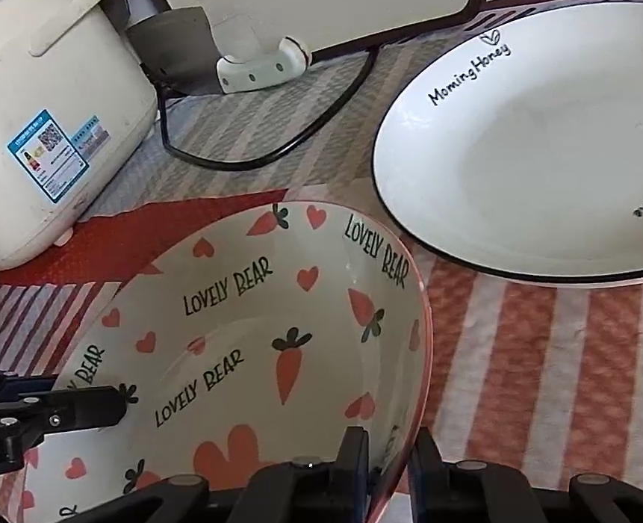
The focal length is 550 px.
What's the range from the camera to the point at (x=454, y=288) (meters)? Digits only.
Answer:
0.222
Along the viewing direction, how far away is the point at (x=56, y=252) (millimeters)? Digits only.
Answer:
464
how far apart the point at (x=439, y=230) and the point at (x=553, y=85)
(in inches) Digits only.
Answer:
5.0
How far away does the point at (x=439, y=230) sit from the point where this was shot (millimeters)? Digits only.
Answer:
212
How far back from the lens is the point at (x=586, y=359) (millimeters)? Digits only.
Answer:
173
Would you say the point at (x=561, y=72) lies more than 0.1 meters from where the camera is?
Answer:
Yes.
